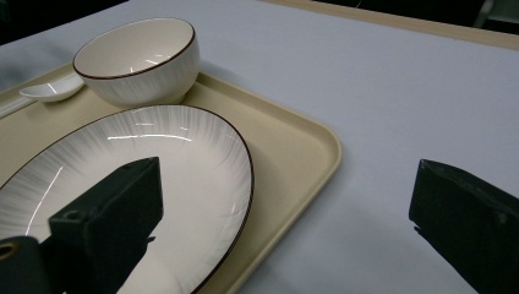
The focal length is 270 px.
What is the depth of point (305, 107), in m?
0.27
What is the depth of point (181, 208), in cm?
19.8
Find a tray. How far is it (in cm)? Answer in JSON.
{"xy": [294, 146], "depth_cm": 22.7}
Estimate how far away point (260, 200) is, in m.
0.20
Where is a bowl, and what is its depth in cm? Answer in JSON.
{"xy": [118, 59], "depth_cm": 28.4}
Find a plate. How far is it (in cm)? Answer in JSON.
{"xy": [179, 132], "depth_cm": 24.8}
